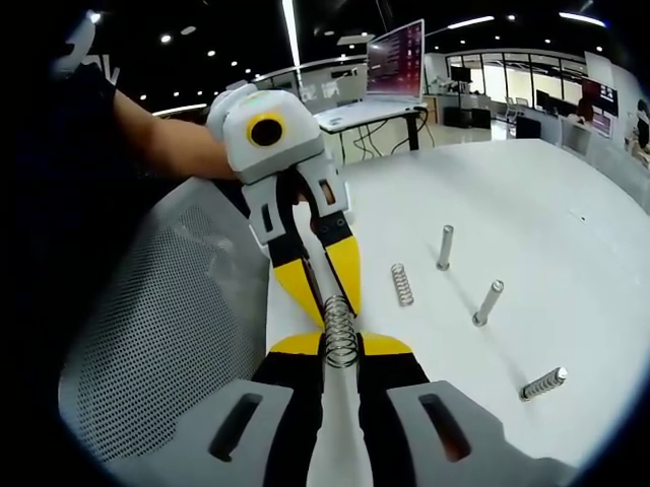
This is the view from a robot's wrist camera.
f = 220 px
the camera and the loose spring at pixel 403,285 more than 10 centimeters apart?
yes
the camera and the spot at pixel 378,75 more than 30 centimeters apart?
yes
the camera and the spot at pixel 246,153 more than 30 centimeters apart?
no
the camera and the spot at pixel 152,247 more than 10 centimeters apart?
yes
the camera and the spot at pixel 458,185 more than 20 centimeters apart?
yes
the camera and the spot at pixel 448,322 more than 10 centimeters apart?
yes
